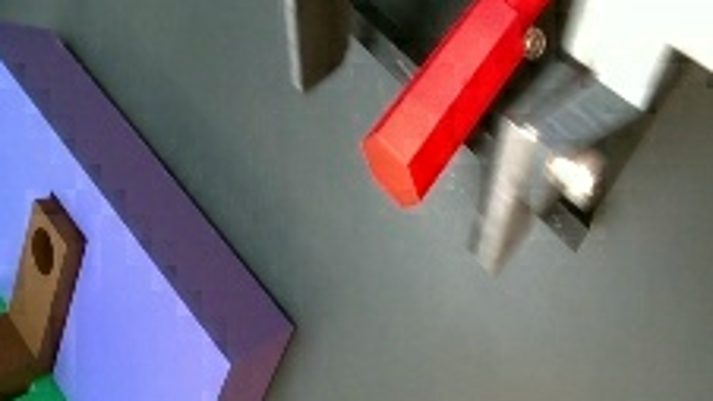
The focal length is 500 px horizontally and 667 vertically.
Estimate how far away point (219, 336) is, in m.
0.226
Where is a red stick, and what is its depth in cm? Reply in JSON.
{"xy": [459, 80], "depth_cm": 14.6}
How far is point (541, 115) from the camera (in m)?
0.109
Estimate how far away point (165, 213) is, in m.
0.264
